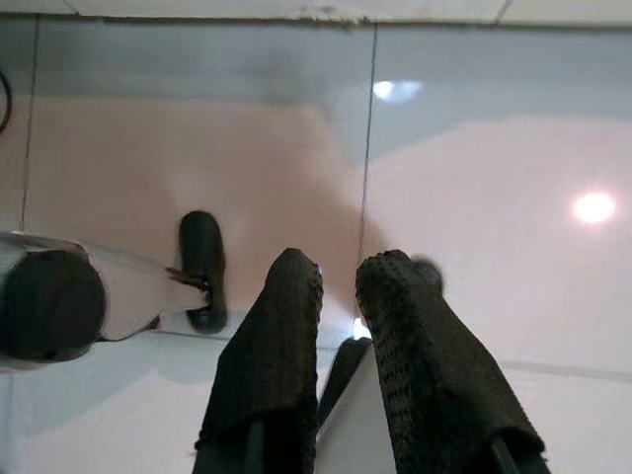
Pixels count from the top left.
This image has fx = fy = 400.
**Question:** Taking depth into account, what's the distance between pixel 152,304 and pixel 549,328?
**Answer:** About 55.3cm.

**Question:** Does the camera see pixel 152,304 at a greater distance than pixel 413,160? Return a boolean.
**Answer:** False

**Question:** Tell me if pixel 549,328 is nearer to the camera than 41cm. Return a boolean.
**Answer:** False

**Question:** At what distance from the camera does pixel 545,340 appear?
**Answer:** About 59.0cm.

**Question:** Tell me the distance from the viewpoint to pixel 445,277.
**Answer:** About 60.0cm.

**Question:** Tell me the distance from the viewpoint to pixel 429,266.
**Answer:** About 60.5cm.

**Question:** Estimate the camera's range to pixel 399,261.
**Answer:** About 9.7cm.

